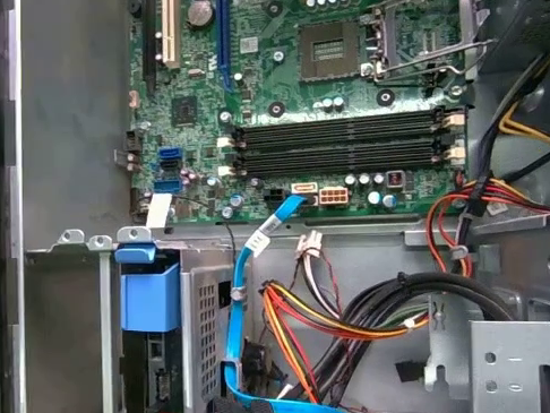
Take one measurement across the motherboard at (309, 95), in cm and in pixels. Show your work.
Physical span ~ 24.6 cm
Endpoints: (129, 95), (466, 95)
Span in pixels = 466 - 129 = 337 px
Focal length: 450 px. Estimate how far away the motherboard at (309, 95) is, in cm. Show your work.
Distance from the camera = focal length * physical span / span in pixels = 450 * 24.6 / 337 = 32.8 cm
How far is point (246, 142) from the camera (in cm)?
33.0
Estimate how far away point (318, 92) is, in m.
0.321
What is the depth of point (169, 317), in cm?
20.5
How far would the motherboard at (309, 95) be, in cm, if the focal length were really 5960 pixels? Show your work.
Distance from the camera = focal length * physical span / span in pixels = 5960 * 24.6 / 337 = 435.1 cm
